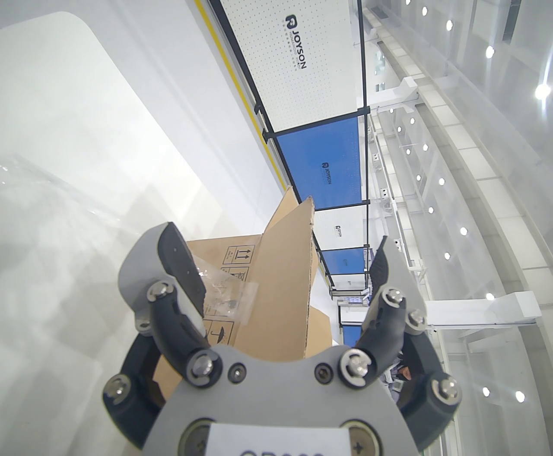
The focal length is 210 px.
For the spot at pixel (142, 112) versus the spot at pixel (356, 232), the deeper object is the spot at pixel (356, 232).
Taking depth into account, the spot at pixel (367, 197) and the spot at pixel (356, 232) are 0.9 metres apart.
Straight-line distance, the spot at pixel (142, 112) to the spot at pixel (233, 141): 1.6 metres.
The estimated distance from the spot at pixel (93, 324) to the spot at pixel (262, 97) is 2.3 metres.
